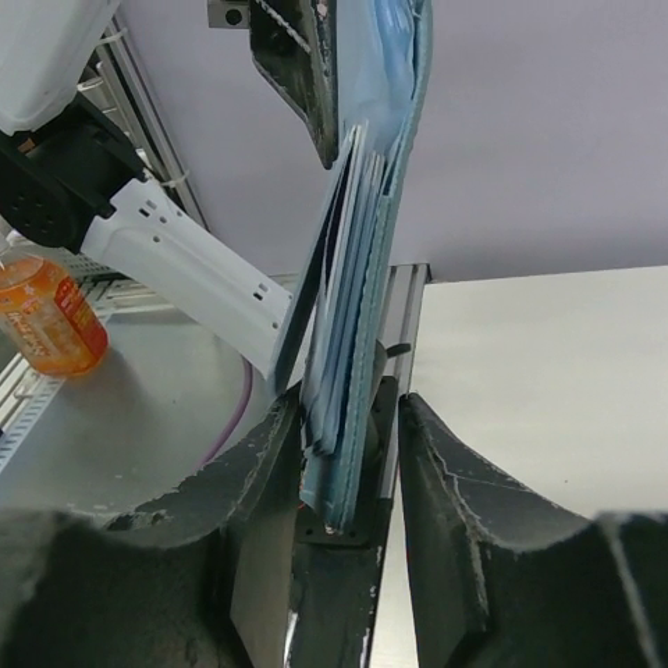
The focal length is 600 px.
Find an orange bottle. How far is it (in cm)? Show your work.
Position in the image: (32, 299)
Endpoints: (2, 329), (69, 277)
Size in the image = √((69 - 2)² + (329 - 277)²) = 85 px
Actual size ≈ 10.1 cm
Distance from the camera = focal length · actual size / size in the image = 600 · 10.1 / 85 = 71.3 cm
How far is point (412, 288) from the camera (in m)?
0.773
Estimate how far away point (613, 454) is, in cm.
52.8
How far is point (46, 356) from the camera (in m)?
0.761
